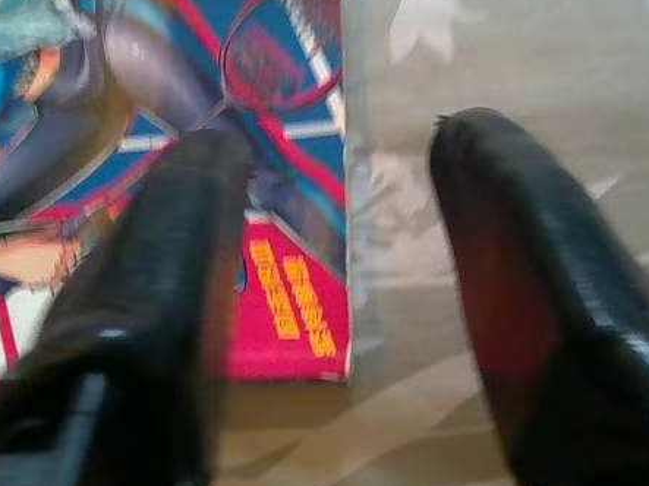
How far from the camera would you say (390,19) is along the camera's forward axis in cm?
19.1

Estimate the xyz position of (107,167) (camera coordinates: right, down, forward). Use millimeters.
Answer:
(-70, -24, 187)

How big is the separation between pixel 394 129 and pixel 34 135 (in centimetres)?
11.9

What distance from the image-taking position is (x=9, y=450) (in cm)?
6.2

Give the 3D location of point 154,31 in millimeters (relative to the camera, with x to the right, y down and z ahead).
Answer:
(-59, -73, 196)

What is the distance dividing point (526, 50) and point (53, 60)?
0.159 m

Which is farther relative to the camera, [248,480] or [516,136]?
[248,480]

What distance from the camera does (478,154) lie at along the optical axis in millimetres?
81

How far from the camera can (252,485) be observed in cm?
19.3

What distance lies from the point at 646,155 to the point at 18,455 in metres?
0.177

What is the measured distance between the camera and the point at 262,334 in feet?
0.580

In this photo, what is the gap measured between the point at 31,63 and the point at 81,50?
0.017m

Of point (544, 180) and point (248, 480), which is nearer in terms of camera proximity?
point (544, 180)

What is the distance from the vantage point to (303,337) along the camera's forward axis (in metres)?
0.176

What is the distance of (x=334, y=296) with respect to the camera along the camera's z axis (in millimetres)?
177

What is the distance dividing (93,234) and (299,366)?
75 mm

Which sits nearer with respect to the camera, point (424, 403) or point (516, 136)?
point (516, 136)

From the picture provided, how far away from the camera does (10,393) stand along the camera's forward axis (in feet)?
0.212

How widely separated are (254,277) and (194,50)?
3.12 inches

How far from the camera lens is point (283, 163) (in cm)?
18.2

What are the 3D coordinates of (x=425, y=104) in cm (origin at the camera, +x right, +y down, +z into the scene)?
(3.2, -4.4, 18.5)
